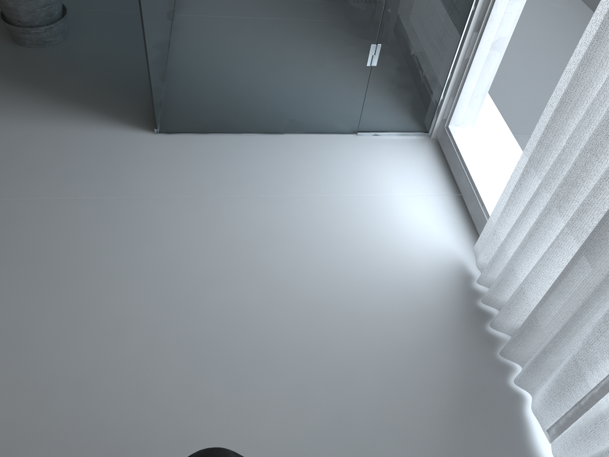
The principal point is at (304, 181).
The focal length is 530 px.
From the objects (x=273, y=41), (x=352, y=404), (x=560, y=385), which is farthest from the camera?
(x=273, y=41)

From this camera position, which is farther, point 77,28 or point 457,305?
point 77,28

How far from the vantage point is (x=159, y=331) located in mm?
1545

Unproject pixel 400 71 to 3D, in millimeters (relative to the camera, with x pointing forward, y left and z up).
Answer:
(2065, -378, 432)

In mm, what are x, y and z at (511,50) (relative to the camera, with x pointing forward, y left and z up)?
(1798, -709, 447)

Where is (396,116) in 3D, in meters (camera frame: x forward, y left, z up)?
(2.23, -0.39, 0.27)

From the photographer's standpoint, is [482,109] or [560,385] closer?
[560,385]

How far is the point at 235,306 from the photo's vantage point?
1.63 m

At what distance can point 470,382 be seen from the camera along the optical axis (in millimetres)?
1527

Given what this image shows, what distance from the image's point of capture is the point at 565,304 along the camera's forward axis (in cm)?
134

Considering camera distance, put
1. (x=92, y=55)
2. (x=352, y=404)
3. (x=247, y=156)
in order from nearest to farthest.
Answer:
1. (x=352, y=404)
2. (x=247, y=156)
3. (x=92, y=55)

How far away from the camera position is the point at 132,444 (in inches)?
52.1

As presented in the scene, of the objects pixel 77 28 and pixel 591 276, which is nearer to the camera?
pixel 591 276

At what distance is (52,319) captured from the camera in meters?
1.54

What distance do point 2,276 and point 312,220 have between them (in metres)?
1.01

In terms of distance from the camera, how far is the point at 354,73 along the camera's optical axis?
2.05m

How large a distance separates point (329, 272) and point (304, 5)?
36.3 inches

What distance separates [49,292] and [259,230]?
0.69 m

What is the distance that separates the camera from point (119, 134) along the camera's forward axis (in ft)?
6.99

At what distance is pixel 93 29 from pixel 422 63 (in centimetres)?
168

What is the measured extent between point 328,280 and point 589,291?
77 centimetres

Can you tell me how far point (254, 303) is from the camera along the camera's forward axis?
5.39 ft

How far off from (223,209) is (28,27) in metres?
1.38
